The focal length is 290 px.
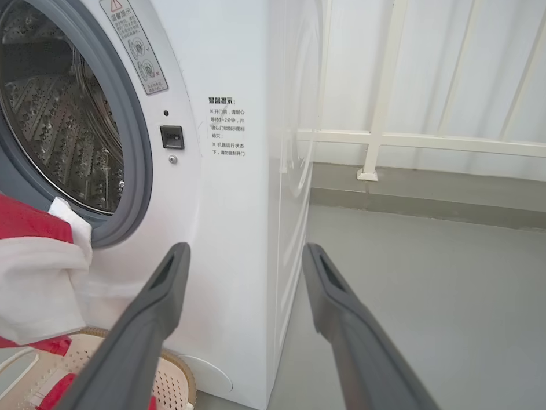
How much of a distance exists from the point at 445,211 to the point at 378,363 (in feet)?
3.88

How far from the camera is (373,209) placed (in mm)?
1149

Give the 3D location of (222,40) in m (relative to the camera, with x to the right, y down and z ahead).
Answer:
(-0.038, -0.121, 0.215)

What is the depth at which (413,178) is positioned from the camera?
1237mm

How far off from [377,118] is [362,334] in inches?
46.20

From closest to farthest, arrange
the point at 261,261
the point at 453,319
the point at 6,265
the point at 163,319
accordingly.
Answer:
1. the point at 163,319
2. the point at 6,265
3. the point at 261,261
4. the point at 453,319

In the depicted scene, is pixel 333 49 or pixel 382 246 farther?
pixel 333 49

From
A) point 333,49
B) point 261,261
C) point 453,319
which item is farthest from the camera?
point 333,49

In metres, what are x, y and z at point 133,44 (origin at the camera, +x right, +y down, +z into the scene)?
(-0.124, -0.142, 0.247)

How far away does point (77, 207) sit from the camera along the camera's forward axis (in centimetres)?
46.2

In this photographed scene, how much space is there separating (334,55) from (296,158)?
2.979 feet

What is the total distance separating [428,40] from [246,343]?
1.17 meters

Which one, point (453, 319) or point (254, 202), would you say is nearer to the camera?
point (254, 202)

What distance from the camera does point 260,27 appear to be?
207mm

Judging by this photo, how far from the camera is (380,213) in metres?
1.16

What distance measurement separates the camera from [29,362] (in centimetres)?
40.4

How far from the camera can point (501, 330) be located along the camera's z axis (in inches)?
26.70

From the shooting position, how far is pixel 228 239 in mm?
299

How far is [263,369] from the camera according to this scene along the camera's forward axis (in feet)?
1.31

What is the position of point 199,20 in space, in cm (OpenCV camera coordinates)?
(-5.4, -13.5, 21.2)

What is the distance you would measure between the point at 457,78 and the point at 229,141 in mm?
1139

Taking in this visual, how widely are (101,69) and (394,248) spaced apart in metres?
0.92

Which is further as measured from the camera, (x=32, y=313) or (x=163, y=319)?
(x=32, y=313)
